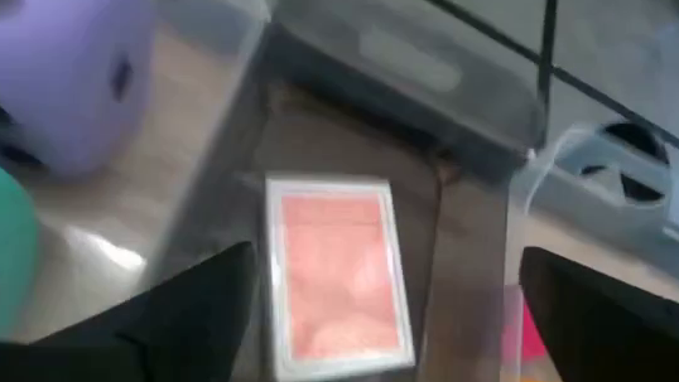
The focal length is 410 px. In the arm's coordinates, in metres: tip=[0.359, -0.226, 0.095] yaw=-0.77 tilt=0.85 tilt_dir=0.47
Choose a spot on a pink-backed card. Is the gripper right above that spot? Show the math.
Pink-backed card: at (332, 276)
Where the gripper would land: (309, 308)
Gap right in the picture ≈ 0.011 m
Gap up in the picture ≈ 0.015 m
Picture right, in the arm's axes = (cos(yaw), sin(yaw)) = (cos(-0.77), sin(-0.77)) = (0.718, -0.696)
Picture up, in the arm's axes = (-sin(yaw), cos(yaw)) = (0.696, 0.718)
Move = gap right × picture right + gap up × picture up = 0.011 × (0.718, -0.696) + 0.015 × (0.696, 0.718) = (0.018, 0.003) m
Goal = tip + move = (0.359, -0.226) + (0.018, 0.003) = (0.377, -0.223) m
Length of the move = √(0.018² + 0.003²) = 0.018 m
Lined up (within 0.02 m)? 0.018 < 0.02, so yes
